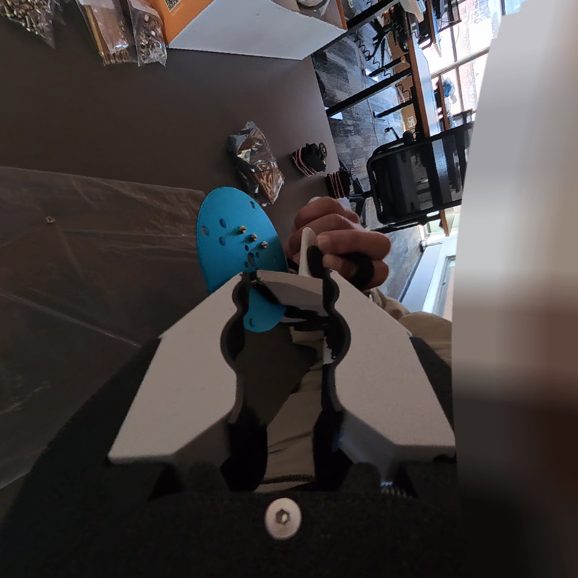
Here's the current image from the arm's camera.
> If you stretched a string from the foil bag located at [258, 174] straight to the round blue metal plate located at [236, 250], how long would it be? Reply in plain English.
The distance of the foil bag located at [258, 174] from the round blue metal plate located at [236, 250] is about 22.9 cm.
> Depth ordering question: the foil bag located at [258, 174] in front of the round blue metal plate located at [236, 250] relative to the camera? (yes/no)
No
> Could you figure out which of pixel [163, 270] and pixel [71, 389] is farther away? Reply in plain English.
Comparing pixel [71, 389] and pixel [163, 270], the more distant object is pixel [163, 270].
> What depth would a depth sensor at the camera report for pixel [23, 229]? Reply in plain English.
Relative to the camera, pixel [23, 229] sits at a depth of 19.1 cm.
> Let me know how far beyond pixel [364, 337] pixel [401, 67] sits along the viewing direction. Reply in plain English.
From the camera, pixel [401, 67] is more distant than pixel [364, 337] by 431.7 cm.
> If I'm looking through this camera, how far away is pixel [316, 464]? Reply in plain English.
The range from the camera to pixel [316, 464] is 29.6 cm.
